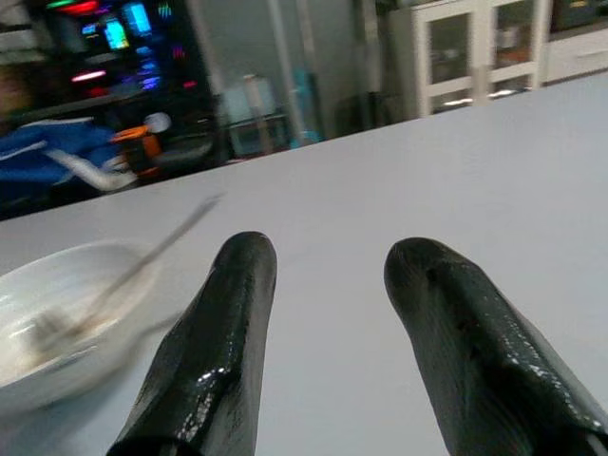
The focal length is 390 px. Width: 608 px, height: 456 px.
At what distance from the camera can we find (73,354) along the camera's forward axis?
207 mm

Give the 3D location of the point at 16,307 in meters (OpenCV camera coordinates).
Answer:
(-0.225, 0.063, 0.296)

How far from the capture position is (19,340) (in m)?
0.289

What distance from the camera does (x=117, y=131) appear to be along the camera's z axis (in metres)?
0.912

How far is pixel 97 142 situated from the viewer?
0.801 m

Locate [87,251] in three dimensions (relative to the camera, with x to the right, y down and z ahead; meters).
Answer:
(-0.182, 0.021, 0.317)

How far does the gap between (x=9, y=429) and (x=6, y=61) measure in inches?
43.77

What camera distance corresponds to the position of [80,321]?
12.15 inches

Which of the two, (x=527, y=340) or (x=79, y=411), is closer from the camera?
(x=527, y=340)

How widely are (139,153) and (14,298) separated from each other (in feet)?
1.659

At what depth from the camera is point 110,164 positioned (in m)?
0.771

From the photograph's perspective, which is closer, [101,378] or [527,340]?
[527,340]

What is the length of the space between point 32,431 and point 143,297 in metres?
0.105

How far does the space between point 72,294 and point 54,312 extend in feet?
0.060

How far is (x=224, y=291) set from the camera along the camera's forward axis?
7.2 cm

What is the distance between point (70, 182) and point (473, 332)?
0.808m

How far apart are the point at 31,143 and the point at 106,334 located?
63.3 centimetres

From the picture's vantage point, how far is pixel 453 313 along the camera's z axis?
6.9cm

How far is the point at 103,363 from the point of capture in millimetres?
235

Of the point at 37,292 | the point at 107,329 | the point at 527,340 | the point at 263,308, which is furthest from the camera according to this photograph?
the point at 37,292

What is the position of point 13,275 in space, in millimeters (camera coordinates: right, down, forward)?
(-231, 40, 300)

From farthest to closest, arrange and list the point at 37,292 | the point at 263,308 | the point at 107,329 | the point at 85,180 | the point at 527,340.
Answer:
the point at 85,180 > the point at 37,292 > the point at 107,329 > the point at 263,308 > the point at 527,340

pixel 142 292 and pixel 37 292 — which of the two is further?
pixel 37 292
